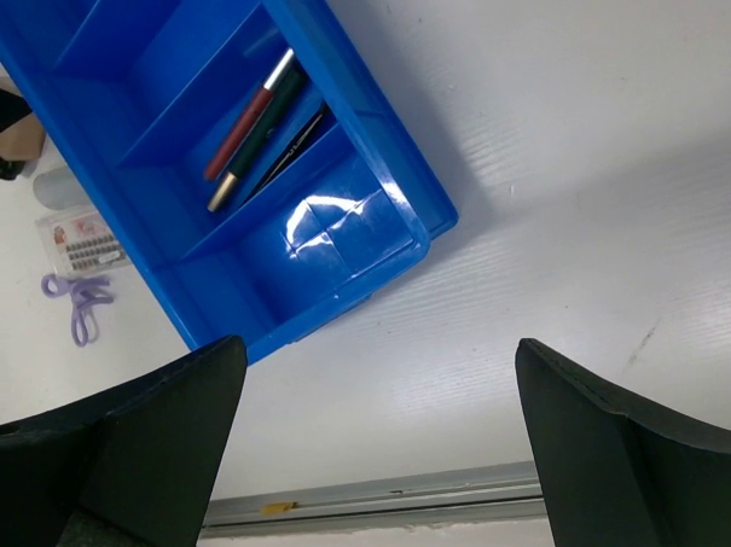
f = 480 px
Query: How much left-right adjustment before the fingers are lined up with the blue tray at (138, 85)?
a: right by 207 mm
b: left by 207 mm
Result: b
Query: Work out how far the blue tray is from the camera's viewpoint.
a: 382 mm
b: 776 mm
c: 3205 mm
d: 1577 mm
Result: a
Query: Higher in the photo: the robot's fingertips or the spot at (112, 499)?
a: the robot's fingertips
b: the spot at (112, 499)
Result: a
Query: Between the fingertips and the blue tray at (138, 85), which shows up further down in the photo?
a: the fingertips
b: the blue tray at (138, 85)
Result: a
